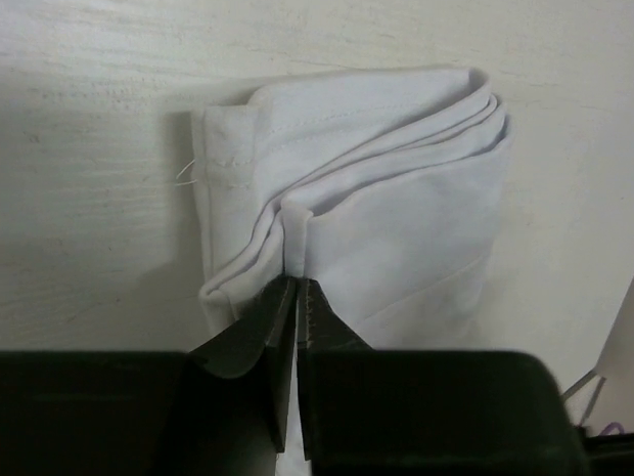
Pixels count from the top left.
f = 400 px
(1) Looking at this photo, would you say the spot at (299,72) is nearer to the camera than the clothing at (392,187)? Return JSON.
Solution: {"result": true}
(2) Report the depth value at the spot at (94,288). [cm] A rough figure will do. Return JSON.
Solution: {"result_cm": 12}
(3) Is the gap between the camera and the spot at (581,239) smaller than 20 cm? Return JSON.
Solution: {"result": false}
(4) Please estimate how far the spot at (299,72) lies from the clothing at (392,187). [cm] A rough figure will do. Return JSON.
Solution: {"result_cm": 6}
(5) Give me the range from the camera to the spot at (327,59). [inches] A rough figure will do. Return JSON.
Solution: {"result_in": 6}
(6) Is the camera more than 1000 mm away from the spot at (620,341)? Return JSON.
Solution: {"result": false}
